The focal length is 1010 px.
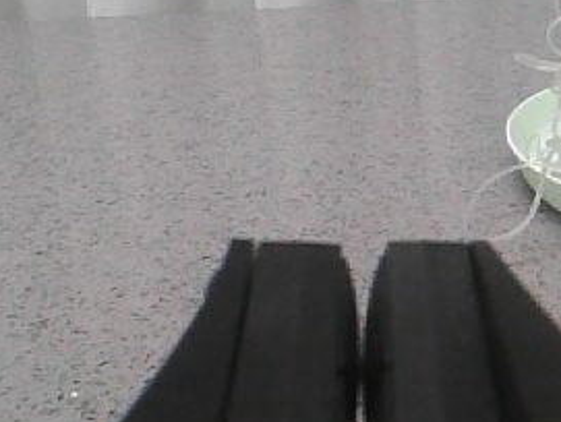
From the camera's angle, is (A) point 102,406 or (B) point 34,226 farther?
(B) point 34,226

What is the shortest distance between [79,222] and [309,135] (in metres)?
0.13

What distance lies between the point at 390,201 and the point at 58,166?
6.74 inches

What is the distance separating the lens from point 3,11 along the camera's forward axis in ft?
2.71

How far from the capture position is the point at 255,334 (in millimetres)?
98

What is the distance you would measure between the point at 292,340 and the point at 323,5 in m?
0.72

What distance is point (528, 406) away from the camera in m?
0.08

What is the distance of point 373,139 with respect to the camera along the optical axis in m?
0.50

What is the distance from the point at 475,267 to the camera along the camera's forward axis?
0.361 ft

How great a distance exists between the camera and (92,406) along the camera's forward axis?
316 mm

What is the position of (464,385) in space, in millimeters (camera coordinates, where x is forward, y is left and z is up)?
(91, -16, -15)

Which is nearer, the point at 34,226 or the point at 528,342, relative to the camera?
the point at 528,342

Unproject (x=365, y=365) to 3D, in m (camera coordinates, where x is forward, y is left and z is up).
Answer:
(0.101, -0.008, -0.015)

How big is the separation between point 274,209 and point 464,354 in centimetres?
34.0

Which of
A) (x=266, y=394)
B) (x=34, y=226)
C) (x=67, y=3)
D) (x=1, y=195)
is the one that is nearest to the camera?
(x=266, y=394)

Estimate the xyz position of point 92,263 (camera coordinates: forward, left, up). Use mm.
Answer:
(403, 72, -19)

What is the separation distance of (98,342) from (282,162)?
0.16 meters

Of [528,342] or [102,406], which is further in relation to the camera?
[102,406]

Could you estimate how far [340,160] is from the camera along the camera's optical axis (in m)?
0.48

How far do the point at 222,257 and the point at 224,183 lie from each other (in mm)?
78

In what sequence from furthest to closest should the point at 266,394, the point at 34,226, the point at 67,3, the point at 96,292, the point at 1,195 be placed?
the point at 67,3 > the point at 1,195 > the point at 34,226 > the point at 96,292 > the point at 266,394

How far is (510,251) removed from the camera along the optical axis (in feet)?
1.24

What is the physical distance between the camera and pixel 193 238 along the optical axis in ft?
1.36
